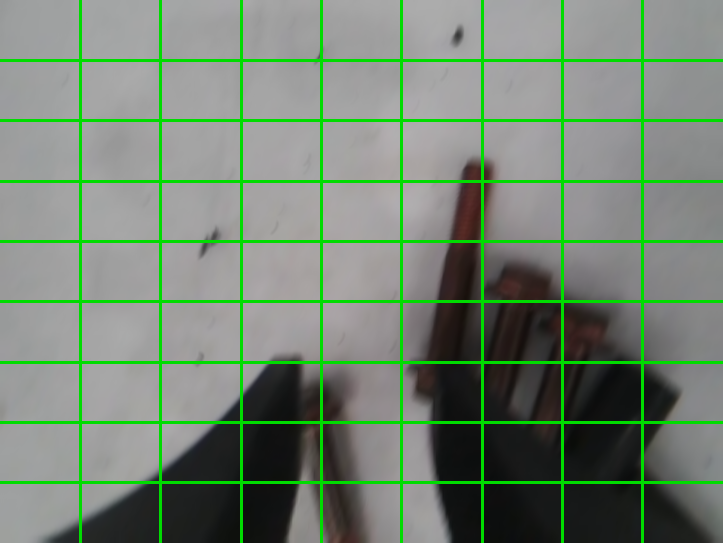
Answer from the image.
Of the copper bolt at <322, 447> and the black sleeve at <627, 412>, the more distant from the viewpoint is the copper bolt.
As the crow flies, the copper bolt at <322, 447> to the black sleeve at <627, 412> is 0.092 m.
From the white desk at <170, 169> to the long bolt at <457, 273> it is 0.113 m.
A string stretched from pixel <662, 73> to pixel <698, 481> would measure 0.118 m.
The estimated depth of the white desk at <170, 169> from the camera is 0.208 m.
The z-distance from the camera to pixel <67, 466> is 0.222 m.
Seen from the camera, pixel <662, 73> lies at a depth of 0.164 m.
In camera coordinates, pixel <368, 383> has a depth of 0.188 m.
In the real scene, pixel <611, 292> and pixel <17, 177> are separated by 0.224 m, point to point.
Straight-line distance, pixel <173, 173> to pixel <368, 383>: 0.104 m.
